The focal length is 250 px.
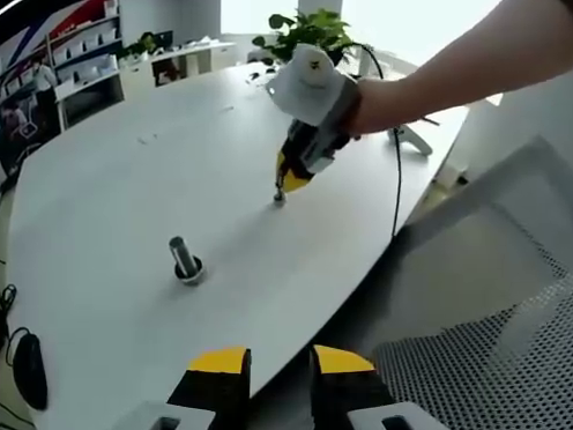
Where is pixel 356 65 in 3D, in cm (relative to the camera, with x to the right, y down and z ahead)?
(38.8, -83.6, 113.3)

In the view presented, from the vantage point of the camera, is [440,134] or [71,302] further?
[440,134]

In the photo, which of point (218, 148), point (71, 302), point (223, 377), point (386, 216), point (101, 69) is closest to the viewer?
point (223, 377)

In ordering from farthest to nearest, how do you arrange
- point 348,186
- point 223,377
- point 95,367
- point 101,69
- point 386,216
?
point 101,69 → point 348,186 → point 386,216 → point 95,367 → point 223,377

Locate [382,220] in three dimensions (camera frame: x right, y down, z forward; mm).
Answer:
(154, 6, 371)

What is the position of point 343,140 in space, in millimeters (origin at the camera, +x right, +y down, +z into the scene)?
(64, -85, 262)

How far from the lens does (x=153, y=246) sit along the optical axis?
304 millimetres

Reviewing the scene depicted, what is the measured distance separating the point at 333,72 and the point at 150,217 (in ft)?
1.065

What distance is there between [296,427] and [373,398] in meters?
0.177

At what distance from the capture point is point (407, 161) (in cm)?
52.3

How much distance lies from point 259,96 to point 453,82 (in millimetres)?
701

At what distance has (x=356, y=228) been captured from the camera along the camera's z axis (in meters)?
0.353

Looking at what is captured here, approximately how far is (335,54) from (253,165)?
27.8 centimetres

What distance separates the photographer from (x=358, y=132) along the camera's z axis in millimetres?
252

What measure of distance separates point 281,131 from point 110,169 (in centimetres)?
41.3

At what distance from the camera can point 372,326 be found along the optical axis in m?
0.253

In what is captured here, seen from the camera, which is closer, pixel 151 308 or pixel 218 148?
pixel 151 308

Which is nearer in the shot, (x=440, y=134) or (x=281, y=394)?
(x=281, y=394)

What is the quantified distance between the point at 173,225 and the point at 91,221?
0.177m

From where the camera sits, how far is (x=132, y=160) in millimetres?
466

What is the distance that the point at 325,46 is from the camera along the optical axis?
2.632 ft

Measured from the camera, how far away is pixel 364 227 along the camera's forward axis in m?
0.355

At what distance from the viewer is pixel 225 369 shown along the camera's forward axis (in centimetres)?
7.8
